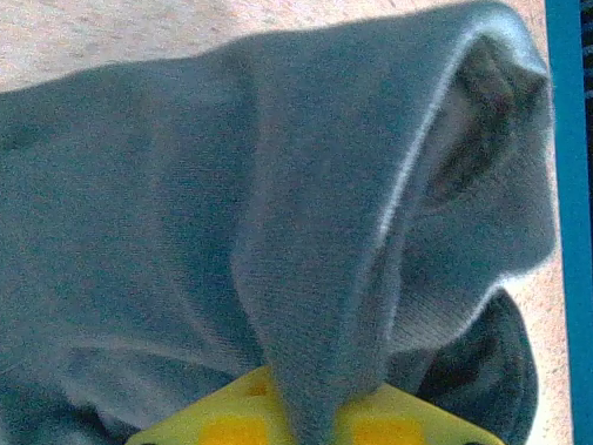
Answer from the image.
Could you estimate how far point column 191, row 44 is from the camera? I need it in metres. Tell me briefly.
The distance between the lens and point column 191, row 44 is 0.250 metres.
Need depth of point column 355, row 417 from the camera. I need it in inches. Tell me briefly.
The distance between the lens and point column 355, row 417 is 2.8 inches.
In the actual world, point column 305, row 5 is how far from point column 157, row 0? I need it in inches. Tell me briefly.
Measured in 3D, the distance from point column 305, row 5 to point column 157, row 0 is 3.4 inches.
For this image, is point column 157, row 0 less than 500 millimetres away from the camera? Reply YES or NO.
YES
